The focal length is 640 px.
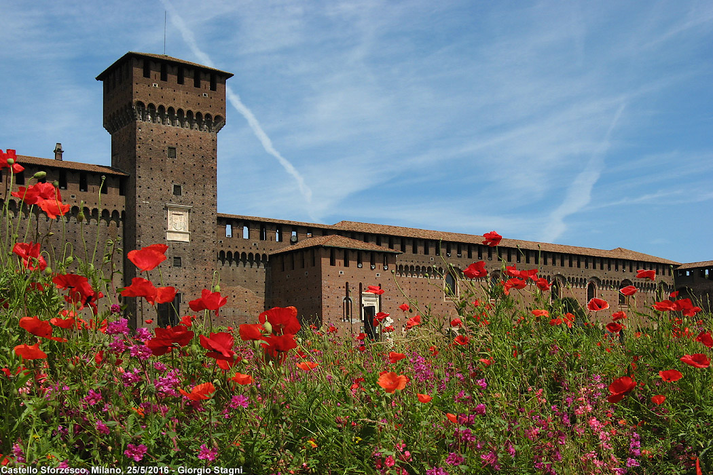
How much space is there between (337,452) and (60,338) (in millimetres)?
1159

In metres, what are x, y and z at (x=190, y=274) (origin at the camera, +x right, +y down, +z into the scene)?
(-5.91, 1.32, 22.91)

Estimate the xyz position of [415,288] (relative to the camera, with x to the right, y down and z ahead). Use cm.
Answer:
(263, 224, 2855)

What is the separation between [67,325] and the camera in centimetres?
244

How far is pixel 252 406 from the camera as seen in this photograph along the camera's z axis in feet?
8.84

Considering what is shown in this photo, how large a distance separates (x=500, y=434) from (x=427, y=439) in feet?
1.07

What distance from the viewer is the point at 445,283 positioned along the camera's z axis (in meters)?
3.96

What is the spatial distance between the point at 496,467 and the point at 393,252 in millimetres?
23783

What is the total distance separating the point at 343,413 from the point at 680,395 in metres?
2.13

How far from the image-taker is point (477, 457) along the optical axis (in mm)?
2619

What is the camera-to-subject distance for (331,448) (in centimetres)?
261

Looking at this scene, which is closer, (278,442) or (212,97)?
(278,442)

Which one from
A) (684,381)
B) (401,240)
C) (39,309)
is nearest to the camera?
(39,309)

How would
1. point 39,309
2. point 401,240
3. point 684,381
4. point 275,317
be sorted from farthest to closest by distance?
point 401,240 > point 684,381 > point 39,309 > point 275,317

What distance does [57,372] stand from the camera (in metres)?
2.72

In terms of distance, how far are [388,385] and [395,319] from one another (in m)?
23.5

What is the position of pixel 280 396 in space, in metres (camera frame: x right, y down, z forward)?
(-0.31, 0.64, 2.58)

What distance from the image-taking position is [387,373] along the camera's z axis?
7.59ft

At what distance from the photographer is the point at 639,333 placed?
4.63 m

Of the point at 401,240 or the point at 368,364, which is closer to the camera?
the point at 368,364

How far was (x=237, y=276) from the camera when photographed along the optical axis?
82.3ft

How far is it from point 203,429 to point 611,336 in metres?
3.47

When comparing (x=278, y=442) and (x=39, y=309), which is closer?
(x=278, y=442)
